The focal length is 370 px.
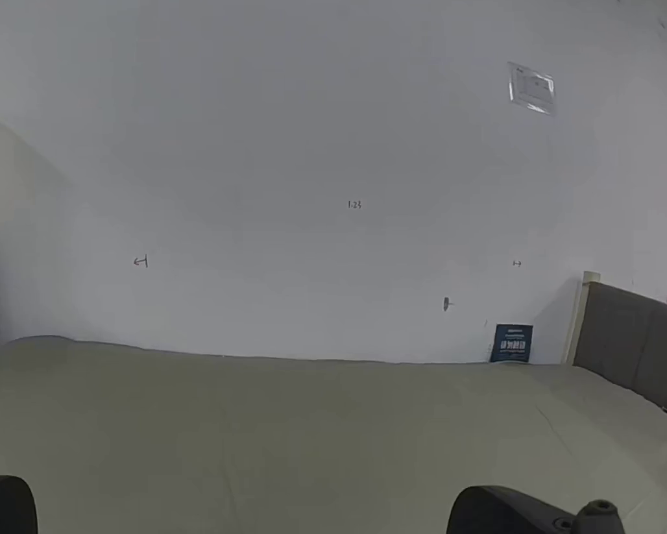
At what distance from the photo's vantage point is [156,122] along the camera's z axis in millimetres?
971

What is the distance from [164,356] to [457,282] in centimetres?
95.1

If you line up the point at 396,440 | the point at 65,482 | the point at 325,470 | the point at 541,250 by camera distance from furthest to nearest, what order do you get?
the point at 541,250 > the point at 396,440 > the point at 325,470 > the point at 65,482

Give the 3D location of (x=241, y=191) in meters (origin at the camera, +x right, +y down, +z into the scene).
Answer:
(-0.262, -0.226, 1.042)

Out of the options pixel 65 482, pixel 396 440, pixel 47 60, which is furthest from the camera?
pixel 47 60

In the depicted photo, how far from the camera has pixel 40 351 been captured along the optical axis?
0.819 metres

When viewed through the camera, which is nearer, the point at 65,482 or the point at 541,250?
the point at 65,482

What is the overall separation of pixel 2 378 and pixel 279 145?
3.276 ft

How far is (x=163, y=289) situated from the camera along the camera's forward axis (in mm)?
1033

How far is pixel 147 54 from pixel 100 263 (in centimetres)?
69.1

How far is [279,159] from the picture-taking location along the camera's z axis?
105.1 cm

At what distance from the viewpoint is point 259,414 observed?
2.306ft

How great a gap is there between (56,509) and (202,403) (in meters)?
0.407

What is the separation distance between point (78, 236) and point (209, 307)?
0.487m

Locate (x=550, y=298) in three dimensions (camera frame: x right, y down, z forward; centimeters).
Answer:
(83.7, 9.4, 127.8)

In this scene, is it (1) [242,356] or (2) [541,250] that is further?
(2) [541,250]

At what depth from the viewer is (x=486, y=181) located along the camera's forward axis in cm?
117.6

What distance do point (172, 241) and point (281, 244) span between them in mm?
328

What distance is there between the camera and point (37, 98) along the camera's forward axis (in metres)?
0.878

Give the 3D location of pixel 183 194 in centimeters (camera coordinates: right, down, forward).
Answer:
(-43.0, -22.2, 101.3)

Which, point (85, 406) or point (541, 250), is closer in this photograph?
point (85, 406)

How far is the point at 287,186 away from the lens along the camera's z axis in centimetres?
106.4

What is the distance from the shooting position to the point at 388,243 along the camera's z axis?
1139 millimetres
